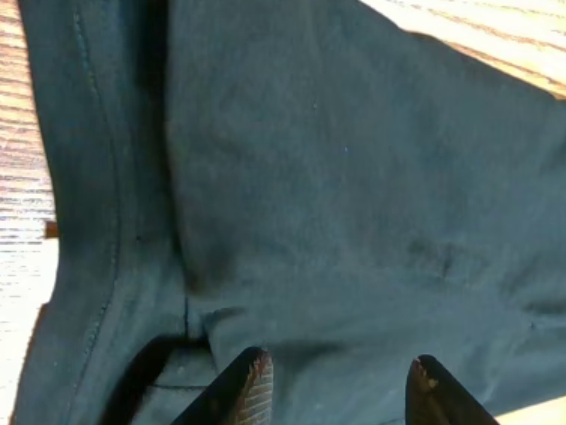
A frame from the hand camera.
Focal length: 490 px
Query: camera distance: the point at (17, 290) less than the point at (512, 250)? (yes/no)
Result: Yes
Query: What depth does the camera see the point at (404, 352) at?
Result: 257 mm.
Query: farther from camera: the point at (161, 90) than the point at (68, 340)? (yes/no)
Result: No
